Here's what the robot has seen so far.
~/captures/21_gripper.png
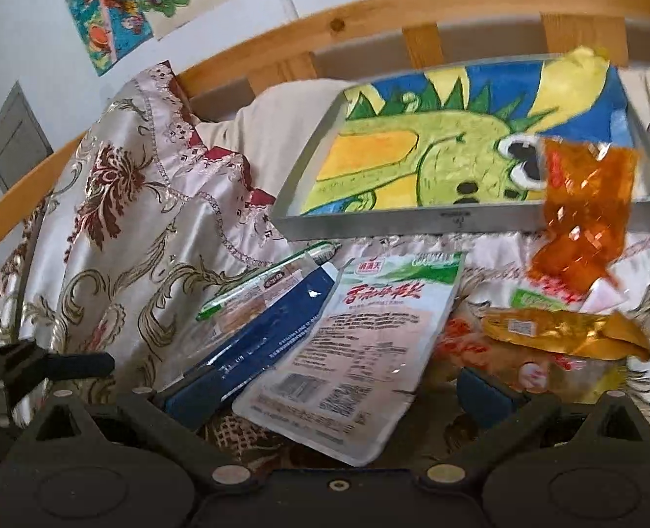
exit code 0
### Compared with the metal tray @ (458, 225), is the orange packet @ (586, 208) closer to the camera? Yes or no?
Yes

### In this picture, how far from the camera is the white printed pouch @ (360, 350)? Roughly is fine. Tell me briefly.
I'd estimate 191 millimeters.

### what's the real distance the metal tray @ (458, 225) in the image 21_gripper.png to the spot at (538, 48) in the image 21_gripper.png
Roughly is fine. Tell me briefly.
Best guess: 317 millimeters.

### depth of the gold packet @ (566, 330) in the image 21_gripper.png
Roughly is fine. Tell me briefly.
I'd say 149 millimeters.

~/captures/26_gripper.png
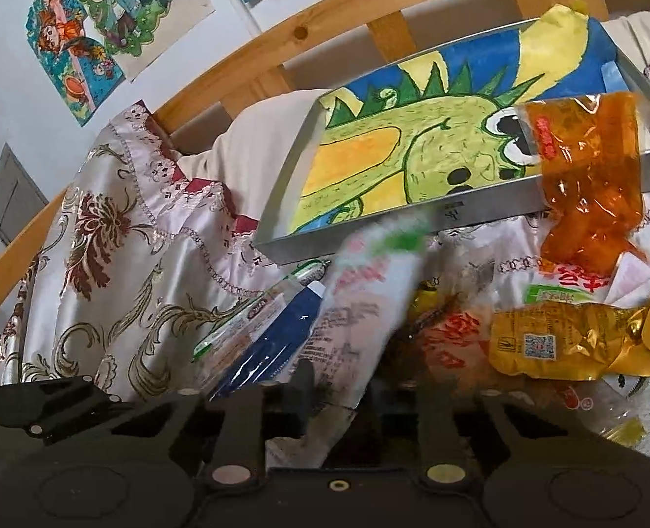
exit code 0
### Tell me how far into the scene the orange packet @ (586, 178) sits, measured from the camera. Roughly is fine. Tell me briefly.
Close to 152 millimeters.

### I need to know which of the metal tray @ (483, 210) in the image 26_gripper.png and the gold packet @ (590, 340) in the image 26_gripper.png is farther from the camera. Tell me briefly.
the metal tray

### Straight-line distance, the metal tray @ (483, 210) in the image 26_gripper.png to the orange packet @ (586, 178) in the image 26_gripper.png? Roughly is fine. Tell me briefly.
I'd say 77 millimeters.

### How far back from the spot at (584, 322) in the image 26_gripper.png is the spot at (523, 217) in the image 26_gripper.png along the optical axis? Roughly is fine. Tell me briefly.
That's about 98 millimeters.

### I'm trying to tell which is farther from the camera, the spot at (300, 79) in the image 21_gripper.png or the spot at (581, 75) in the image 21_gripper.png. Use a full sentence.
The farther one is the spot at (300, 79) in the image 21_gripper.png.

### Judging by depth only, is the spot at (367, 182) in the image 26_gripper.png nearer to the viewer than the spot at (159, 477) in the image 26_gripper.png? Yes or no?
No

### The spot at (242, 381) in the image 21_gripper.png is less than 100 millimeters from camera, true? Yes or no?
No

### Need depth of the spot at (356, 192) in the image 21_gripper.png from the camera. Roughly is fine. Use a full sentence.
The camera is 371 millimeters from the spot at (356, 192) in the image 21_gripper.png.

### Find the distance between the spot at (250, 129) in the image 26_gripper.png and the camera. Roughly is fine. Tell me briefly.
Roughly 467 millimeters.

